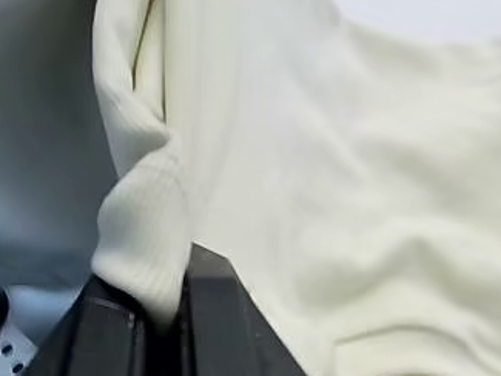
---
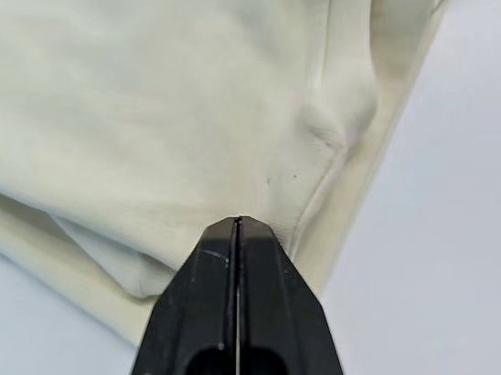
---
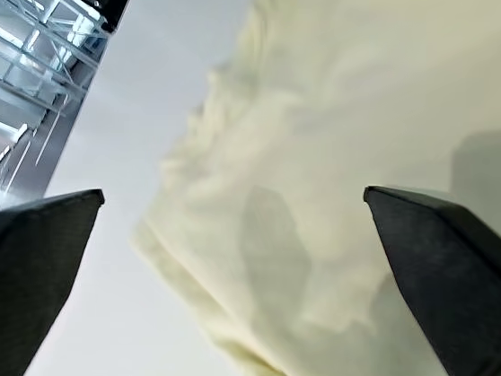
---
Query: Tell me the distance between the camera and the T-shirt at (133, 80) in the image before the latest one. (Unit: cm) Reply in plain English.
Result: The distance from the camera to the T-shirt at (133, 80) in the image before the latest one is 11.7 centimeters.
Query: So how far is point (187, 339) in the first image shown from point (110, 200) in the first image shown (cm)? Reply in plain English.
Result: Point (187, 339) in the first image shown and point (110, 200) in the first image shown sit about 2.5 centimeters from each other.
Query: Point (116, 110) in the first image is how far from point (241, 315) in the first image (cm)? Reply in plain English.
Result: The vector from point (241, 315) in the first image to point (116, 110) in the first image has a length of 4.4 centimeters.
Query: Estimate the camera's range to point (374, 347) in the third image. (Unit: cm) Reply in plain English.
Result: The camera sees point (374, 347) in the third image at a depth of 9.9 centimeters.
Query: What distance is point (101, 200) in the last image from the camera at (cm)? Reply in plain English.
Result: The distance from the camera to point (101, 200) in the last image comes out to 10.0 centimeters.
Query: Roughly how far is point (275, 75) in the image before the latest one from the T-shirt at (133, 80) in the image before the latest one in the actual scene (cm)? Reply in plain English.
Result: The segment joining point (275, 75) in the image before the latest one and the T-shirt at (133, 80) in the image before the latest one has a length of 5.8 centimeters.
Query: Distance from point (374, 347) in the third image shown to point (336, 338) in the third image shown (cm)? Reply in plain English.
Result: Taking depth into account, point (336, 338) in the third image shown and point (374, 347) in the third image shown are 1.5 centimeters apart.
